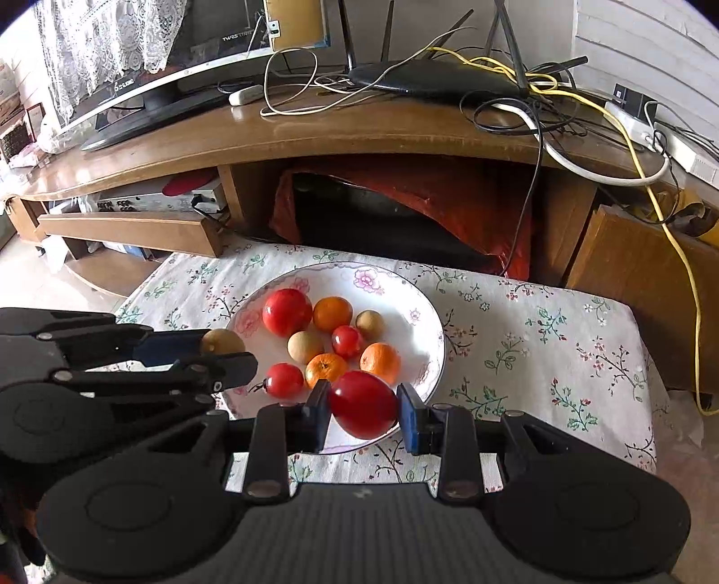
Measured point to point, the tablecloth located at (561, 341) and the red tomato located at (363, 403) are 231 millimeters apart.
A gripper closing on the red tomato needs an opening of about 25 millimeters.
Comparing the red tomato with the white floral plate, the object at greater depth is the white floral plate.
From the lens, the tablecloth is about 269 millimeters away.
